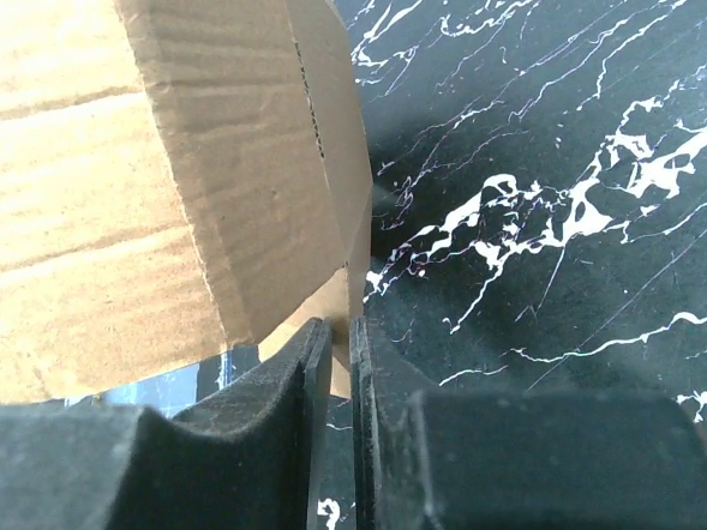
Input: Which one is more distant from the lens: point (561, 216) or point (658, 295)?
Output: point (561, 216)
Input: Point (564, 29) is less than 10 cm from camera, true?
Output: no
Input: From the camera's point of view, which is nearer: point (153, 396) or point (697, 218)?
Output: point (697, 218)
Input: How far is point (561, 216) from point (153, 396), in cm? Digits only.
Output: 44.8
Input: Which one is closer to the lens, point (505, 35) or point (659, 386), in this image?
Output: point (659, 386)
